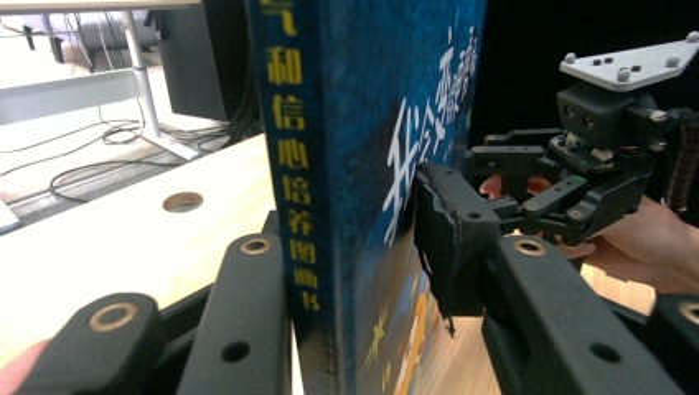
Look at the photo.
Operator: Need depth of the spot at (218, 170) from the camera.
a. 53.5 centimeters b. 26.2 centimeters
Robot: a
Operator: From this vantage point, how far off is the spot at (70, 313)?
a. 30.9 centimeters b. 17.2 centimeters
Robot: a
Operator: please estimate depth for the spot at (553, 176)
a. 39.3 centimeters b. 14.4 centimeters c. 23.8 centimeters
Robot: c
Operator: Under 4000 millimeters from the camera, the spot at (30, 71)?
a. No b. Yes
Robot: b
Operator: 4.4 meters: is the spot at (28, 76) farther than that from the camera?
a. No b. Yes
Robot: a
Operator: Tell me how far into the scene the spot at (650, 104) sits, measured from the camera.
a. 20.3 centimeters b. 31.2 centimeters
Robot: a
